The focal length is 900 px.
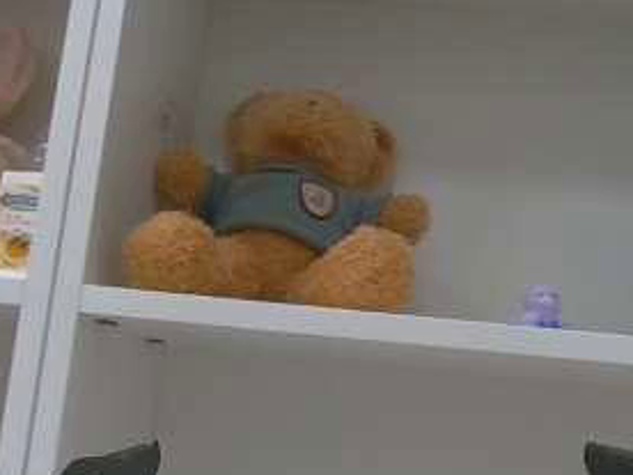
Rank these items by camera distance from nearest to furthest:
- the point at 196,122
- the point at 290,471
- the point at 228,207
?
the point at 228,207
the point at 290,471
the point at 196,122

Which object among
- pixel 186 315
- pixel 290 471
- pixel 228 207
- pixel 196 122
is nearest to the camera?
pixel 186 315

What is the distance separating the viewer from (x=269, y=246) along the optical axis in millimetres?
686

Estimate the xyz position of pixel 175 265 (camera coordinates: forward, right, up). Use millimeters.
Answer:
(593, -93, -18)

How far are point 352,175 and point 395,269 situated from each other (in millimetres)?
165

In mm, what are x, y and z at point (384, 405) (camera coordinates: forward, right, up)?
(788, 59, -147)

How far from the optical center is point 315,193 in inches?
28.08

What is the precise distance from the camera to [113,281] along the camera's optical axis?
0.64 m

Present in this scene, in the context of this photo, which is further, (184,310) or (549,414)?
(549,414)

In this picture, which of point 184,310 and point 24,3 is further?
point 24,3

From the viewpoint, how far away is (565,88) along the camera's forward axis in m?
0.84

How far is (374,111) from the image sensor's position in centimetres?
84.6

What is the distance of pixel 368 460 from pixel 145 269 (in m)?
0.30

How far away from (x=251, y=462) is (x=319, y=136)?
291 millimetres

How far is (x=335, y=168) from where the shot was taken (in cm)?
74.0

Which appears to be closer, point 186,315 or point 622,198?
point 186,315

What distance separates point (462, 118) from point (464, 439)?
11.56 inches

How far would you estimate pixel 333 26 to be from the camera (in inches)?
34.01

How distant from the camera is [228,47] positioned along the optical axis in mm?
866

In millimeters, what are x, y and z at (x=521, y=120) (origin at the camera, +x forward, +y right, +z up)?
(836, 191, 109)

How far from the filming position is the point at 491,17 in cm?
85.6

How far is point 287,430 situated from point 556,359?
30.3 cm

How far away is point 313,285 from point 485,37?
13.90 inches
